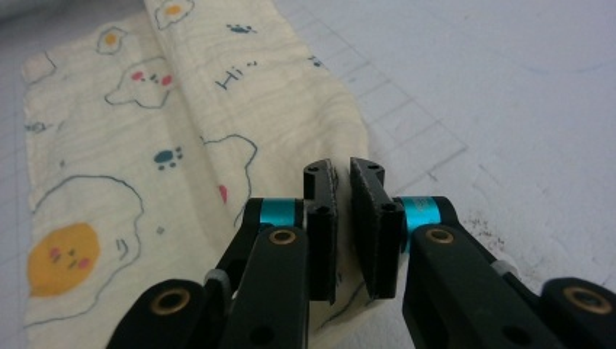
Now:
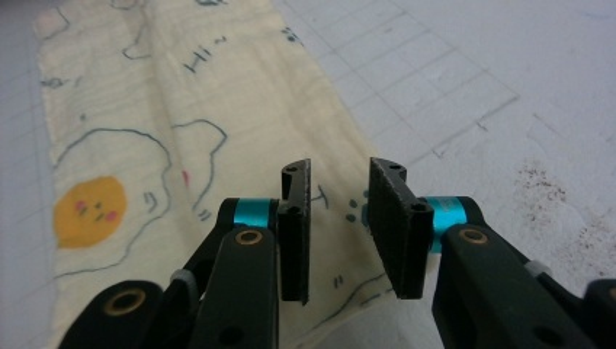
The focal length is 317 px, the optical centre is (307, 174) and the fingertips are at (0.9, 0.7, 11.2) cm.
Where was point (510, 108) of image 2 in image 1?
[459, 159]
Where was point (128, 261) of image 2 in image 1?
[98, 308]
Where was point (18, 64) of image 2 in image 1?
[4, 107]
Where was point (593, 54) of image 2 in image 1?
[534, 107]
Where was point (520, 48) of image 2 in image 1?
[471, 100]
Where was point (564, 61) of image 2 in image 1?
[509, 114]
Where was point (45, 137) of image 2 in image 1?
[26, 181]
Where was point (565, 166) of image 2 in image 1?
[505, 216]
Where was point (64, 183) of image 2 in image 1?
[41, 230]
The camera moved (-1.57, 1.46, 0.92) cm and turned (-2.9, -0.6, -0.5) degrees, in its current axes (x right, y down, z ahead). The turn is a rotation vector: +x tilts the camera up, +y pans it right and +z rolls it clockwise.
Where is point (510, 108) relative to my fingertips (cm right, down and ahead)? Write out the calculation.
In image 1: (459, 159)
Lens distortion: small
With the camera's turn undone = (459, 159) rotated by (2.9, 0.6, 0.5) degrees = (464, 144)
Parallax in x = 464 - 510 = -46 px
Pixels from centre = 464 - 307 = 157 px
Depth = (focal length * move right - pixels from centre * move ahead) / parallax = (317 * (-1.57) - 157 * 0.92) / (-46) = (-497.69 - 144.44) / (-46) = -642.13 / (-46) = 14.0 cm
Right of the camera = (x - centre x) * depth / focal length = (510 - 307) * 14.0 / 317 = 9.0 cm
Down from the camera = (y - centre y) * depth / focal length = (108 - 174) * 14.0 / 317 = -2.9 cm
From the fingertips = (right, down, depth) - fingertips = (9.0, -2.9, 14.0) - (0.9, 0.7, 11.2) = (8.1, -3.6, 2.8) cm
Between the fingers? no
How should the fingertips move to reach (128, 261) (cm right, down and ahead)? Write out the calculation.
In image 1: (98, 308)
Lens distortion: small
With the camera's turn undone = (98, 308) rotated by (2.9, 0.6, 0.5) degrees = (106, 287)
Parallax in y = 287 - 261 = 26 px
Pixels from centre = 287 - 174 = 113 px
Depth = (focal length * move down - pixels from centre * move ahead) / parallax = (317 * 1.46 - 113 * 0.92) / 26 = (462.82 - 103.96) / 26 = 358.86 / 26 = 13.8 cm
Right of the camera = (x - centre x) * depth / focal length = (128 - 307) * 13.8 / 317 = -7.8 cm
Down from the camera = (y - centre y) * depth / focal length = (261 - 174) * 13.8 / 317 = 3.8 cm
From the fingertips = (right, down, depth) - fingertips = (-7.8, 3.8, 13.8) - (0.9, 0.7, 11.2) = (-8.7, 3.1, 2.6) cm
Between the fingers? no
